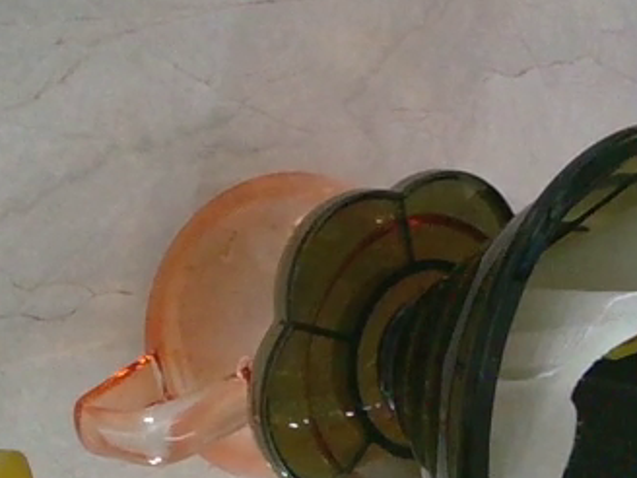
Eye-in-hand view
Which one is deeper in the image, the spot at (268,150) or the spot at (303,387)? The spot at (268,150).
The spot at (129,78) to the spot at (268,150), how far? No need to be exact. 5 cm.
Could you check which is nearer to the camera, the spot at (632,375) or the spot at (243,473)? The spot at (632,375).
Depth of the spot at (228,325) from the viewer? No need to be exact. 26 cm.
Along the viewing direction, how far away is the spot at (129,78)? No need to be exact. 25 cm.
need distance the spot at (632,375) to the spot at (243,473)
No need to be exact. 17 cm.
Looking at this photo, what's the depth of the spot at (360,288)? No need to be exact. 18 cm.
